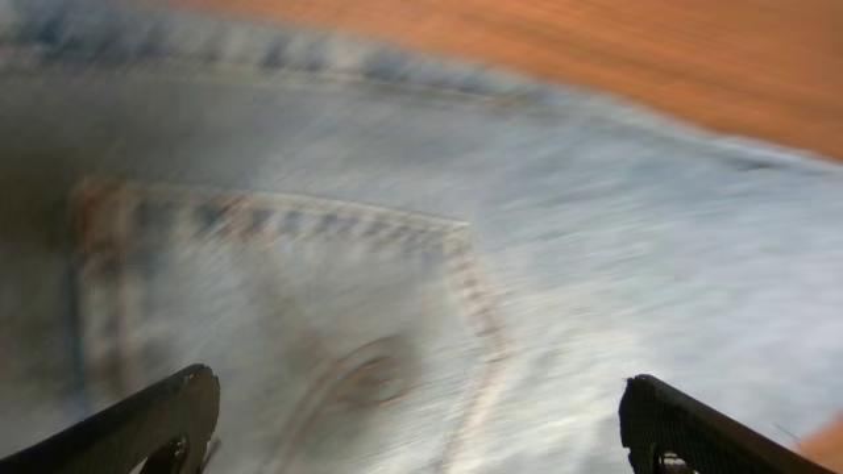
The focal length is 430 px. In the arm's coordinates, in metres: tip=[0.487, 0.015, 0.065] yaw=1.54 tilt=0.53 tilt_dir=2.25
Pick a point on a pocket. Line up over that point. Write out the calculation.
Pocket: pixel (304, 303)
Where the gripper would land: (340, 304)
Gap right in the image ≈ -0.013 m
Gap up in the image ≈ 0.002 m
Image right, in the arm's axes = (cos(yaw), sin(yaw)) = (cos(1.54), sin(1.54)) = (0.031, 1.000)
Image up, in the arm's axes = (-sin(yaw), cos(yaw)) = (-1.000, 0.031)
Move = gap right * image right + gap up * image up = -0.013 * (0.031, 1.000) + 0.002 * (-1.000, 0.031) = (-0.002, -0.013) m
Target = tip + move = (0.487, 0.015) + (-0.002, -0.013) = (0.485, 0.002) m
Length of the move = sqrt((-0.002)^2 + (-0.013)^2) = 0.013 m
Already lined up (within 0.02 m)? 0.013 < 0.02, so yes
